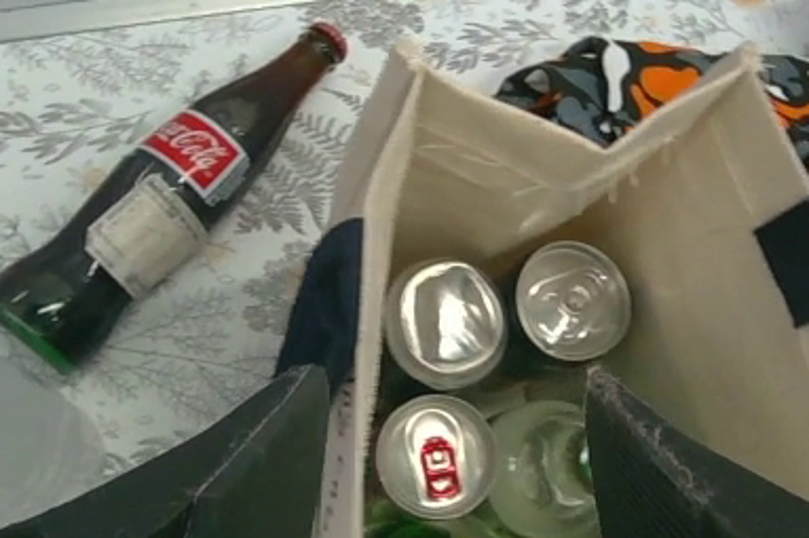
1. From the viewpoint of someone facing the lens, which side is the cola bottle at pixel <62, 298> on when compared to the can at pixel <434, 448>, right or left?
Right.
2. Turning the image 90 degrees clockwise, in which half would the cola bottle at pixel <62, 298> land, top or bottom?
Top.
